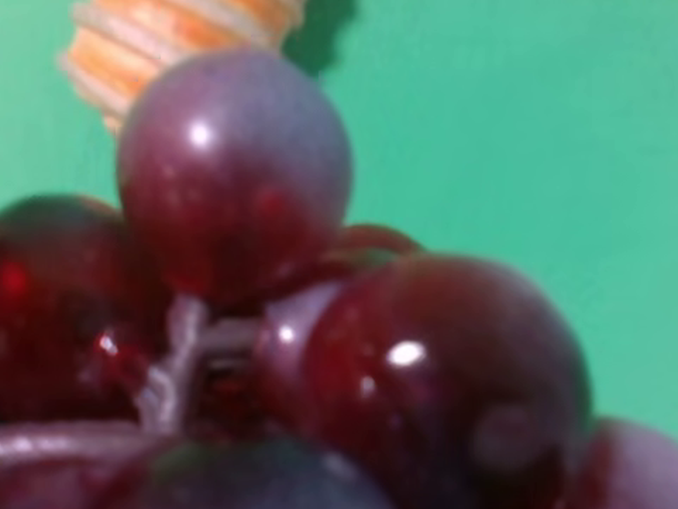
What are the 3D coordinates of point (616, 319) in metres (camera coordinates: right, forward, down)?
(0.090, 0.276, 0.021)

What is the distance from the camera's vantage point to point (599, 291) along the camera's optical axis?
277mm

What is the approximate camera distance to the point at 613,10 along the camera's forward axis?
0.941 feet

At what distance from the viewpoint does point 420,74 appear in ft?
0.932

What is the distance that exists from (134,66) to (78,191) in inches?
2.24

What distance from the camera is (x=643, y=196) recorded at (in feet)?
0.920

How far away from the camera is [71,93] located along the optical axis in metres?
0.283

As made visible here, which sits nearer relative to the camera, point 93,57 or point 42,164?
point 93,57

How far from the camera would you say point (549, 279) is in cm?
27.7

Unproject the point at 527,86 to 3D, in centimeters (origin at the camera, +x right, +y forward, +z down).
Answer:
(6.3, 28.4, -5.6)

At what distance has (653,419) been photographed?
0.895 ft

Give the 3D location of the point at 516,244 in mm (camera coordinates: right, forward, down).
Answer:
(58, 278, -3)

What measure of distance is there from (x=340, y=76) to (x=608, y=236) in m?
0.103

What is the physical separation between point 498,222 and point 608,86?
59 millimetres

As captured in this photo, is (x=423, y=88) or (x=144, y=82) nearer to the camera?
(x=144, y=82)

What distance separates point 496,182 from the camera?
280 millimetres

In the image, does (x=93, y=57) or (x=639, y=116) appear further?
(x=639, y=116)

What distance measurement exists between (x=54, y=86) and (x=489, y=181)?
14.8cm

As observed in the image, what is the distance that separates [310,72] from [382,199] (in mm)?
49

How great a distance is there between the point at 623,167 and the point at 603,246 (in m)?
0.027

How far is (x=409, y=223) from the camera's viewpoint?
0.279m
